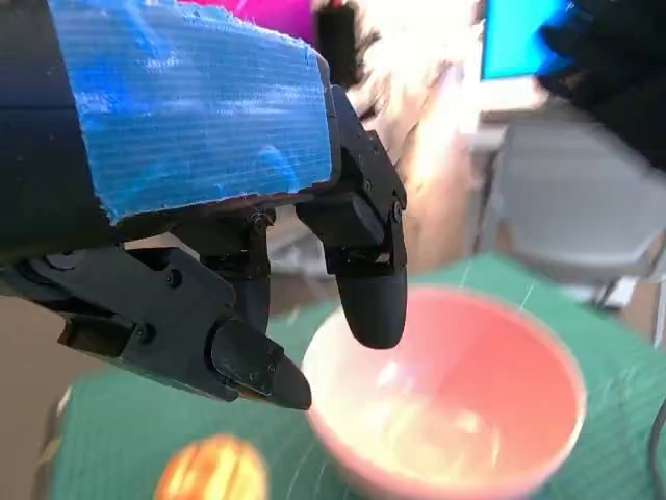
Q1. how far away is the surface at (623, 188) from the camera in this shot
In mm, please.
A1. About 953 mm.

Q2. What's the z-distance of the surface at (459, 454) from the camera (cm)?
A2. About 32.4 cm.

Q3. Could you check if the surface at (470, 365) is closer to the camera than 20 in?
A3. Yes.

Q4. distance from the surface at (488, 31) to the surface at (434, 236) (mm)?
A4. About 902 mm.

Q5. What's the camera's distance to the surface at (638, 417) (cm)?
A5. About 35.5 cm.

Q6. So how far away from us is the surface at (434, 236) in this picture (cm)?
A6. About 181.6 cm.

